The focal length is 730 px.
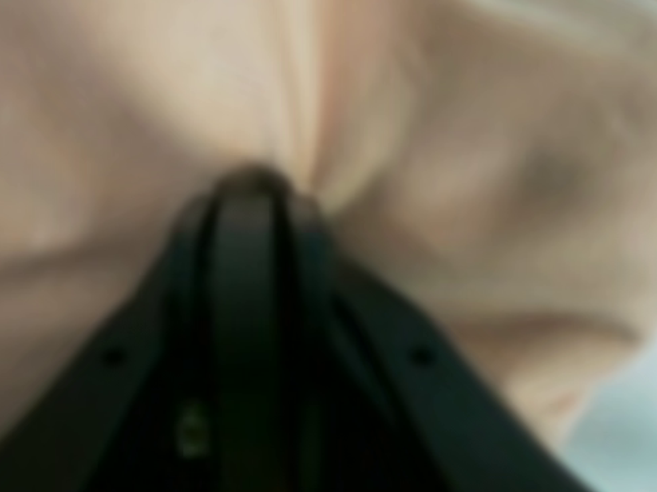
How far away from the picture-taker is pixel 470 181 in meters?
0.110

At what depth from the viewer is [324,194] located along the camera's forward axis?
11.1 cm

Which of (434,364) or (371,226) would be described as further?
(371,226)

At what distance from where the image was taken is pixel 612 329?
0.356ft

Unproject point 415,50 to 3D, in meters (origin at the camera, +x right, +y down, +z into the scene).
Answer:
(0.012, -0.028, 0.110)

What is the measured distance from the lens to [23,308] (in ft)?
0.364

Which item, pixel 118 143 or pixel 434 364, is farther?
pixel 118 143

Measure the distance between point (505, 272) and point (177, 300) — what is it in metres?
0.048

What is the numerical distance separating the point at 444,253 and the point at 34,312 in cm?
6.3

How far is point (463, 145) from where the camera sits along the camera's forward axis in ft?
0.360

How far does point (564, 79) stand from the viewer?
108 millimetres

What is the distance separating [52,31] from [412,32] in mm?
53

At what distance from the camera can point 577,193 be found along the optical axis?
0.355 feet

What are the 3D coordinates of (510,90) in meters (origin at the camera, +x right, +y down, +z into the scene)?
(0.026, -0.022, 0.108)

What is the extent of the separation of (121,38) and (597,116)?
0.228 ft

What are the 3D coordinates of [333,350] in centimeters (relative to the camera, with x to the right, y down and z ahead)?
(0.0, 1.2, 8.5)

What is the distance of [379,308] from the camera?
0.089m

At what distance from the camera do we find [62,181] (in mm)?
111

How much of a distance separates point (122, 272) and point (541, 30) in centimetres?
7.0
